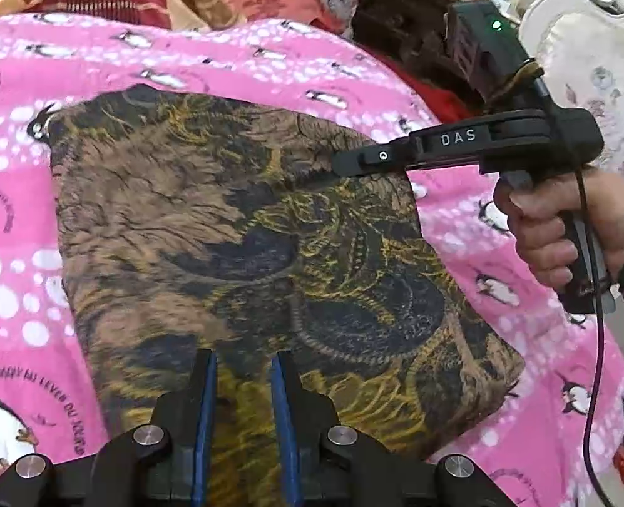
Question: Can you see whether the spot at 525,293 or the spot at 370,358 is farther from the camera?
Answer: the spot at 525,293

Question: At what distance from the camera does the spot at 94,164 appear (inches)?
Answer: ~7.2 inches

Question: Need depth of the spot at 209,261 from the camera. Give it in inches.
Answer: ~6.5 inches

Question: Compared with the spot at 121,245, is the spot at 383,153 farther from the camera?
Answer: yep

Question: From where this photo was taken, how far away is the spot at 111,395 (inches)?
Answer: ~4.4 inches

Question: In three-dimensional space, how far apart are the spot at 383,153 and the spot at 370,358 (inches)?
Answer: ~4.7 inches

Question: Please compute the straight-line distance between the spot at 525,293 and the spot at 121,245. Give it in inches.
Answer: ~13.4 inches

